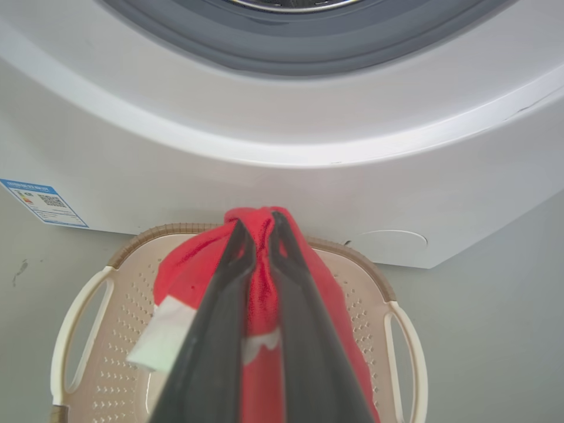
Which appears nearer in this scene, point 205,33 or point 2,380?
point 205,33

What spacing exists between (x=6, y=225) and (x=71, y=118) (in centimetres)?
35.1

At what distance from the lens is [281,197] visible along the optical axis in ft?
1.049

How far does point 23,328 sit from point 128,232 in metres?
0.187

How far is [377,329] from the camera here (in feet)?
1.024

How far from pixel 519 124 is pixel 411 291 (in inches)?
12.65

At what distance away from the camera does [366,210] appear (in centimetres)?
33.7

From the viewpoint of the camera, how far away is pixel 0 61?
19.1cm

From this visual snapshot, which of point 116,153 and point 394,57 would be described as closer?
point 394,57

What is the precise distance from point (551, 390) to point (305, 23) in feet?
1.937

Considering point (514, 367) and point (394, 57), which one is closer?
point (394, 57)

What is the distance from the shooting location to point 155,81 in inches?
8.83

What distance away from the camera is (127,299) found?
31.5cm

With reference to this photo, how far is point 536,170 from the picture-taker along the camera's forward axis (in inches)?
10.64

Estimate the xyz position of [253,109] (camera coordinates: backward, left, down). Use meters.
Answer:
(-0.244, 0.024, -0.087)

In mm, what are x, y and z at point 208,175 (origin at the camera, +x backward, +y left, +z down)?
(-292, 76, -36)

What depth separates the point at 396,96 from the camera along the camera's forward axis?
0.230 m
